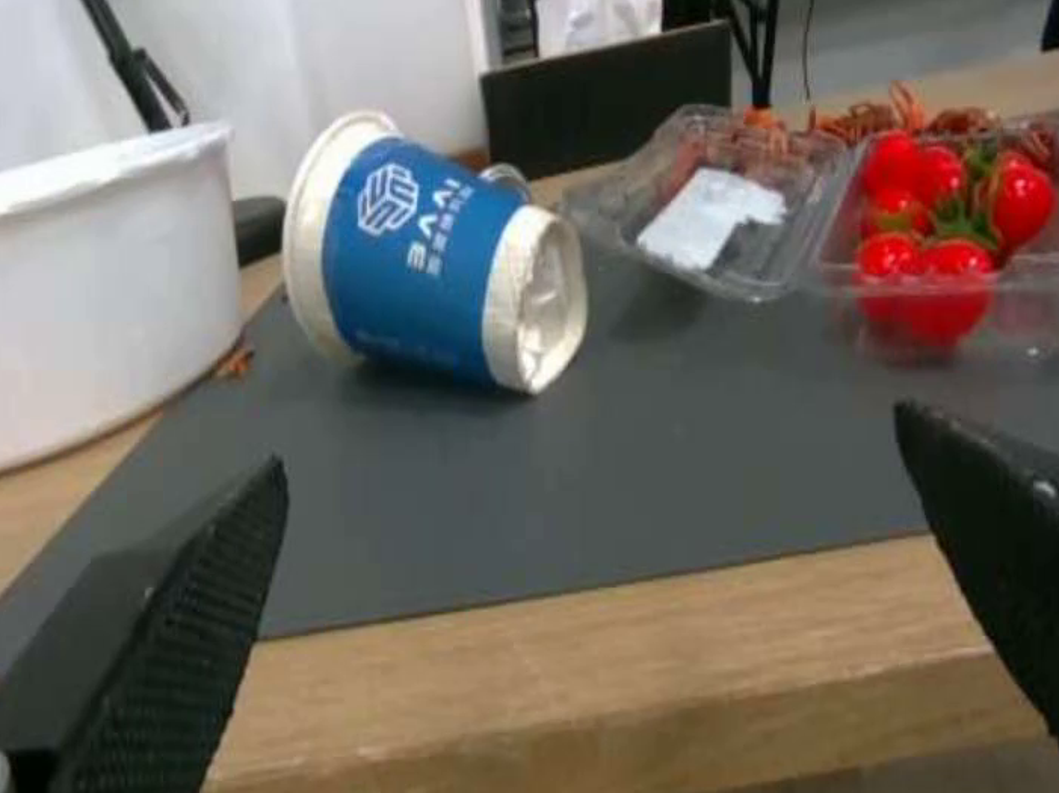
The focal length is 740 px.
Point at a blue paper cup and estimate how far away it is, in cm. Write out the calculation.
Position in the image: (429, 257)
Edges: (285, 227), (583, 275)
Size in the image = sqrt((583 - 285)**2 + (275 - 227)**2) = 302 px
Actual size ~ 13.0 cm
Depth = focal length * actual size / size in the image = 740 * 13.0 / 302 = 31.9 cm
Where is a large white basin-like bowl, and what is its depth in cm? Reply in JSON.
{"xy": [12, 293], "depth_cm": 31.2}
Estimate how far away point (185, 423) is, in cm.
35.2
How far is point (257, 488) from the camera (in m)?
0.11
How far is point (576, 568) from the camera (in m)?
0.21
